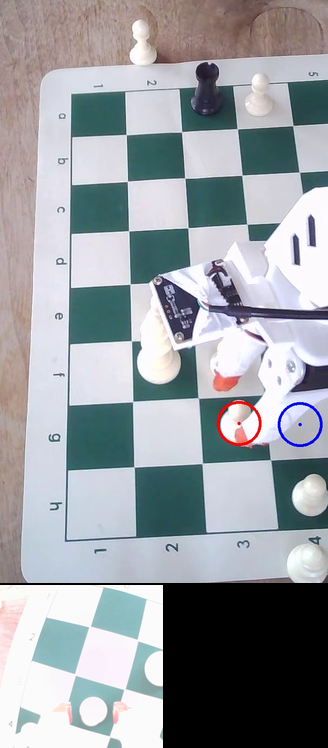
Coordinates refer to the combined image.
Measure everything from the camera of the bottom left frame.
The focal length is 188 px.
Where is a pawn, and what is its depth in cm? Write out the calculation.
Location: (93, 711)
Edges: (86, 698), (100, 722)
Span in pixels = √((100 − 86)² + (722 − 698)²) = 28 px
Actual span ≈ 2.0 cm
Depth = focal length × actual span ÷ span in pixels = 188 × 2.0 ÷ 28 = 13.4 cm
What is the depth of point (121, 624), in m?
0.140
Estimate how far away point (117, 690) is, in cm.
13.6
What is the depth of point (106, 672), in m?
0.137
